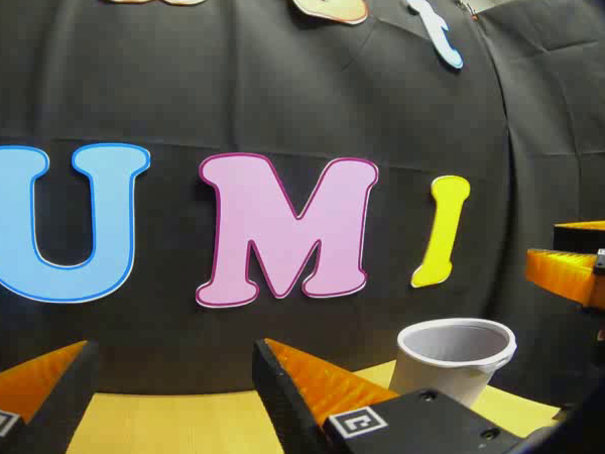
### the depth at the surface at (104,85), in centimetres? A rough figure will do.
39cm.

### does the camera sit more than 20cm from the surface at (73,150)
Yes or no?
Yes.

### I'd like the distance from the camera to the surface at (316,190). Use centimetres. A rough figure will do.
That's 56cm.

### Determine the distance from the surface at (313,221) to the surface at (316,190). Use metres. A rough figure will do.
Approximately 0.06m.

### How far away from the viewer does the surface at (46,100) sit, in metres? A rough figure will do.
Roughly 0.34m from the viewpoint.

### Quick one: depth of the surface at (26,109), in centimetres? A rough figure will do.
That's 33cm.

